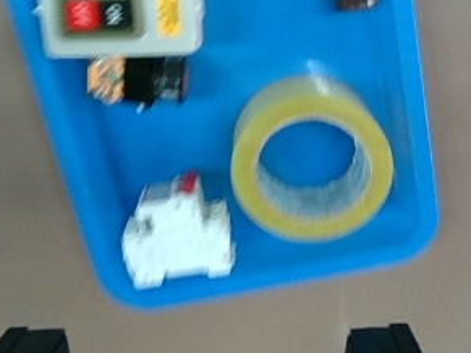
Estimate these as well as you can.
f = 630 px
Q1. Before I do anything, I need to know how wide the yellow tape at (327, 212) is. In mm, please.
A1. 111mm

